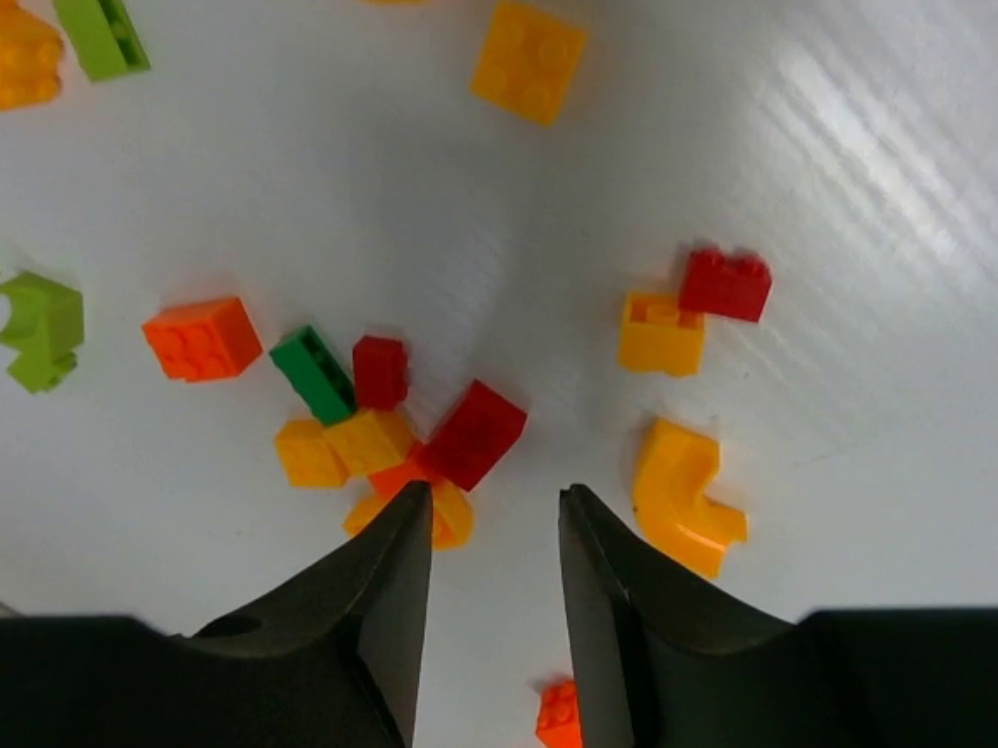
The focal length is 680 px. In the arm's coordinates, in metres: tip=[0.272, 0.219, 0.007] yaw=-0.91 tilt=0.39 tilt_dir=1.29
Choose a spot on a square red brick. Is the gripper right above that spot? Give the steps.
Square red brick: pixel (476, 433)
Going straight down, the gripper lands at: (511, 448)
Gap right in the image: about -0.009 m
Gap up in the image: about 0.003 m
Image right, in the arm's axes = (cos(yaw), sin(yaw)) = (cos(-0.91), sin(-0.91)) = (0.614, -0.790)
Image up, in the arm's axes = (-sin(yaw), cos(yaw)) = (0.790, 0.614)
Move = gap right * image right + gap up * image up = -0.009 * (0.614, -0.790) + 0.003 * (0.790, 0.614) = (-0.003, 0.009) m
Target = tip + move = (0.272, 0.219) + (-0.003, 0.009) = (0.269, 0.228) m
Distance to move = sqrt((-0.003)^2 + 0.009^2) = 0.009 m
Lined up (within 0.02 m)? 0.009 < 0.02, so yes
